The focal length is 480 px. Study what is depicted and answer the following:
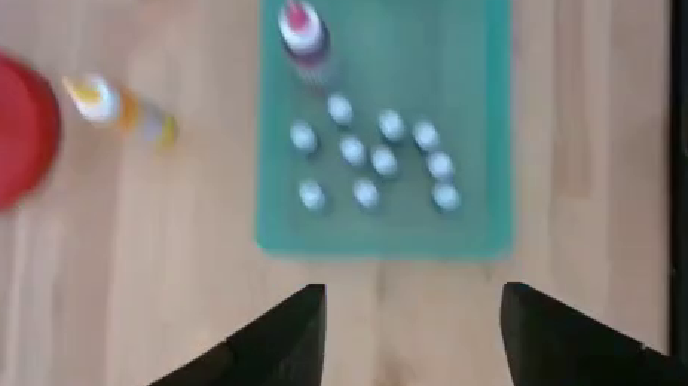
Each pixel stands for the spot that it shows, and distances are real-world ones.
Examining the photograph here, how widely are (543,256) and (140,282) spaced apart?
0.34m

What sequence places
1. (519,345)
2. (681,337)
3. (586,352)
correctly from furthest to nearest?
(681,337)
(519,345)
(586,352)

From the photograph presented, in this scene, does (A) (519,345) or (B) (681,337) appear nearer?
(A) (519,345)

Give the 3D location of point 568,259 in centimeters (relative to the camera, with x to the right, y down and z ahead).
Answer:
(18.4, 5.4, 38.6)

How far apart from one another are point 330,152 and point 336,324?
0.14 meters

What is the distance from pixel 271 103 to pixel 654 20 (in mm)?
335

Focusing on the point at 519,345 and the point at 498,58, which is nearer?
the point at 519,345

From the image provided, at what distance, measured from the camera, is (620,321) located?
37.7 cm

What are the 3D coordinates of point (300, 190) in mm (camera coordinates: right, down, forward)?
(-36, -1, 408)

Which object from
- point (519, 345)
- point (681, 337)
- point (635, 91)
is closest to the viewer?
point (519, 345)

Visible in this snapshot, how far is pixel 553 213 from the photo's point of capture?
0.39 metres

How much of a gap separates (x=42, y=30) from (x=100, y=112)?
177mm

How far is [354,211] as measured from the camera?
40.3 centimetres

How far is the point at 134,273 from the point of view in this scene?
16.18 inches

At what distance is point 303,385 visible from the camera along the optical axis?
9.8 cm

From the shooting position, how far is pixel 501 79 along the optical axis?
0.41 metres

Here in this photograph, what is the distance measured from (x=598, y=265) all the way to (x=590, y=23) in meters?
0.21

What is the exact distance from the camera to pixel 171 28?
1.444 feet

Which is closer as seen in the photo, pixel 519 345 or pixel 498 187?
pixel 519 345

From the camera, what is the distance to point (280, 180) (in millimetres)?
412

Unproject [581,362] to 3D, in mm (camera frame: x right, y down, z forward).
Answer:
(36, 26, 70)

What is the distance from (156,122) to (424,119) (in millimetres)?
220

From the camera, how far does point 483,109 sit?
408 millimetres
